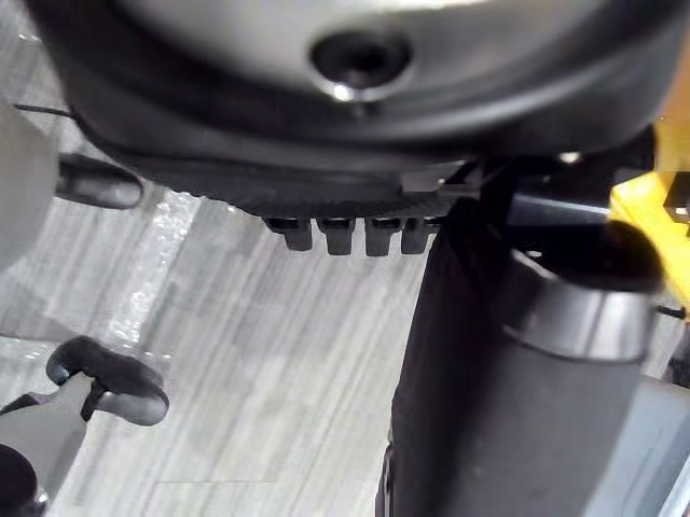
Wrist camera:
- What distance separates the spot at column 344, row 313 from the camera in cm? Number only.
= 76.8
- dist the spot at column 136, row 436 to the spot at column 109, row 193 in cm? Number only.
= 47.9
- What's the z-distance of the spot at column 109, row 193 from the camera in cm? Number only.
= 49.4
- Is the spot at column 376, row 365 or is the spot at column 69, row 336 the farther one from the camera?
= spot at column 376, row 365
